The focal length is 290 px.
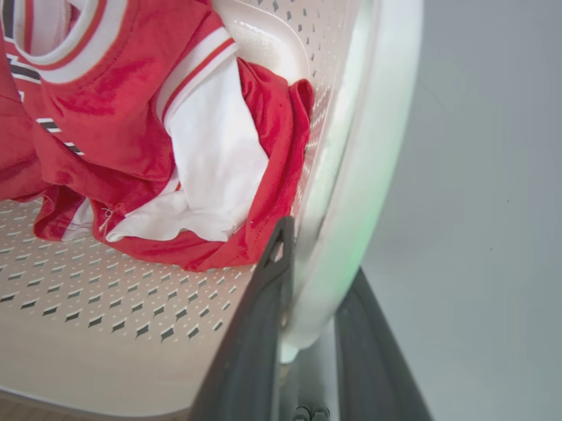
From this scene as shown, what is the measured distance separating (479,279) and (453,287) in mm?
30

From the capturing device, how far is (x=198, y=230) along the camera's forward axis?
18.8 cm

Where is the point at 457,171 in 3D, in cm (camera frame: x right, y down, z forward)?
(18.8, -4.2, 29.4)

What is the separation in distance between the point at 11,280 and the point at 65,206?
56 millimetres

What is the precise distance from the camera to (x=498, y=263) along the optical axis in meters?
0.298

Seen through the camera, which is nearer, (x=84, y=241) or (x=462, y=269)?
(x=84, y=241)

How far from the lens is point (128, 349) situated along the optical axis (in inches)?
5.69

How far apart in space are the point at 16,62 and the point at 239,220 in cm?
14.1

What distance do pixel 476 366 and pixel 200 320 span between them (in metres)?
0.355

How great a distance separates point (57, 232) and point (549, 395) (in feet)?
1.812

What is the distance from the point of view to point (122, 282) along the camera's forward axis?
0.602 feet

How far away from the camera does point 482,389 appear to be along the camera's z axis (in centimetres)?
34.0

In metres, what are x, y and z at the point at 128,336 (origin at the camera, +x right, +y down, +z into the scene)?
(-0.079, 0.065, 0.152)

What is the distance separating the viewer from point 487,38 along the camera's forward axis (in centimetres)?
26.6

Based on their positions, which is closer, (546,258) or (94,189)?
(94,189)

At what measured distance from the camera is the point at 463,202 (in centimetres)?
29.7

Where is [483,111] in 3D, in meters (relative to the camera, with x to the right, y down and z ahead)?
(0.208, -0.103, 0.279)

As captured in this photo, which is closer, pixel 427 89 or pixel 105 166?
pixel 105 166

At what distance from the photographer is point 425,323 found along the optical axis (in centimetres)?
32.3

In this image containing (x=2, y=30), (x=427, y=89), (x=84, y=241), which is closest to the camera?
(x=2, y=30)

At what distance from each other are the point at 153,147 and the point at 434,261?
0.294 metres

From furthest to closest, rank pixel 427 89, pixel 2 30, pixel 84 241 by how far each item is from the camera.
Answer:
pixel 427 89 → pixel 84 241 → pixel 2 30

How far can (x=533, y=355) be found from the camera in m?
0.321
